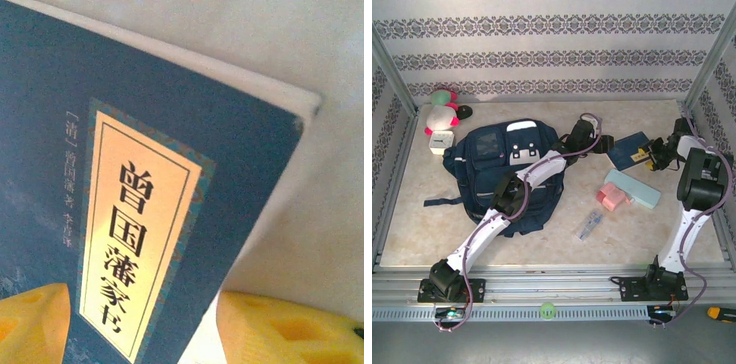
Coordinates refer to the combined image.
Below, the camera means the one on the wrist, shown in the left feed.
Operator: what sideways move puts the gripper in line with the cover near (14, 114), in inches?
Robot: Best guess: 1.8 in left.
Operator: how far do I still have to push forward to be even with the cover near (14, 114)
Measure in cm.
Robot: 3.7 cm along the approach axis.
